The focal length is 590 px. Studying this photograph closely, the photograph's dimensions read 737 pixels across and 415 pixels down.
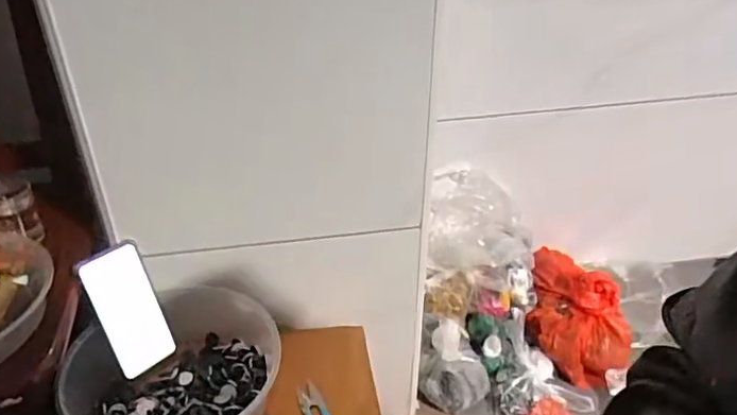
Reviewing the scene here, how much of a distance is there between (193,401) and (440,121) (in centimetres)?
60.2

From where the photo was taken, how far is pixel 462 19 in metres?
0.948

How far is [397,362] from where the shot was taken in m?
0.873

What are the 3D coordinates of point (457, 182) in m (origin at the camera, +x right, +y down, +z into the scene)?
(0.158, -0.046, 1.069)

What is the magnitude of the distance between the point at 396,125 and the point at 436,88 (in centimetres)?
9.0

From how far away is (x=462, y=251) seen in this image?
3.400 feet

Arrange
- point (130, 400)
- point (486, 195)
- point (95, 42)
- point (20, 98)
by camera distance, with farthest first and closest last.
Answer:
point (486, 195) → point (20, 98) → point (130, 400) → point (95, 42)

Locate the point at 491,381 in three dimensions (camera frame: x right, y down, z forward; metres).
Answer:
(0.209, 0.298, 1.019)

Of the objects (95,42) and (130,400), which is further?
(130,400)

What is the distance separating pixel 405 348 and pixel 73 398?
44.1 cm

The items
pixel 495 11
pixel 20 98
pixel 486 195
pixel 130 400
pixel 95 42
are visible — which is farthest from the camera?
pixel 486 195

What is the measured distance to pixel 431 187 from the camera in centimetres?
107.2

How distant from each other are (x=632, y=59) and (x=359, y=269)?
715mm

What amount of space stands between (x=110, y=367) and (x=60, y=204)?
11.52 inches

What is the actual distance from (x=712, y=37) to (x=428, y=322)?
0.724m

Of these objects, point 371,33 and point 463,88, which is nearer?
point 371,33

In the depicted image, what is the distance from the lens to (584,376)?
3.418 feet

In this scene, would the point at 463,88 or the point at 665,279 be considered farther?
the point at 665,279

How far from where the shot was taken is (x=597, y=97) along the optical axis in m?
1.190

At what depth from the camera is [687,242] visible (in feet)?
4.467

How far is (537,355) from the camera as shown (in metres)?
1.042

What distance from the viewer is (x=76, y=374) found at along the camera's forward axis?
64.9 cm

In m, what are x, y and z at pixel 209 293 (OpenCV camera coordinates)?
(-0.203, 0.110, 0.745)
